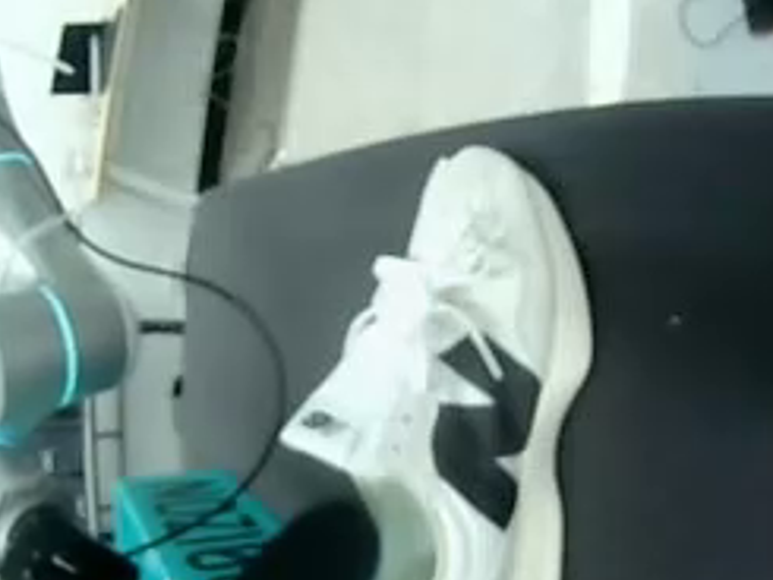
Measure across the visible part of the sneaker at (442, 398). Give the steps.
True size ≈ 13.6 cm
Edges: (320, 383), (567, 414)
Apparent size = √((567 - 320)² + (414 - 383)²) = 249 px
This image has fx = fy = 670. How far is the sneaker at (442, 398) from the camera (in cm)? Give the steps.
Distance = focal length × true size / apparent size = 670 × 13.6 / 249 = 36.6 cm
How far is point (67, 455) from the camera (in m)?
2.609
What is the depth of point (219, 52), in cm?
306.9
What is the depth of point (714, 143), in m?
0.295
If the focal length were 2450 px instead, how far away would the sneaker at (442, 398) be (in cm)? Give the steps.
Distance = focal length × true size / apparent size = 2450 × 13.6 / 249 = 133.8 cm
